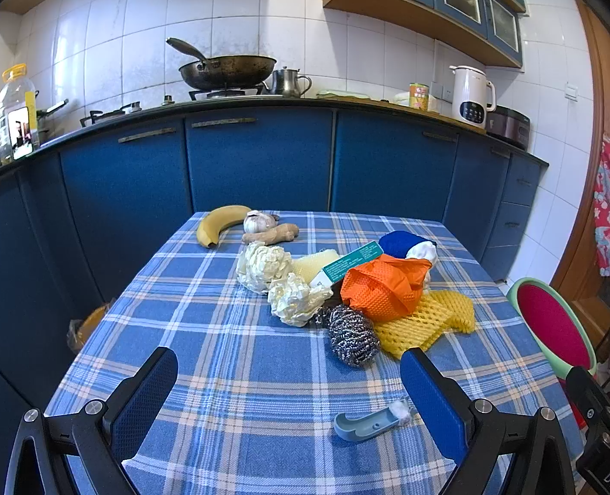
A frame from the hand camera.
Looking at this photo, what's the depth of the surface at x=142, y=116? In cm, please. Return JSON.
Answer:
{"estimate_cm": 50.0}
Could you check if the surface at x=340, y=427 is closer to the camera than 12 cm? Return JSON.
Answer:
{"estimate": false}
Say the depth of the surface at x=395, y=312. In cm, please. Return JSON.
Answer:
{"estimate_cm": 24.7}
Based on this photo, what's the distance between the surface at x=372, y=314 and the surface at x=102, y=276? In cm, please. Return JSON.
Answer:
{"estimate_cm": 80.7}
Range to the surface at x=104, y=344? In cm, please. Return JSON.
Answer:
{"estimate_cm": 21.1}
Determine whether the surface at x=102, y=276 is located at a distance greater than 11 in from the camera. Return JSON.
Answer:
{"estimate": true}
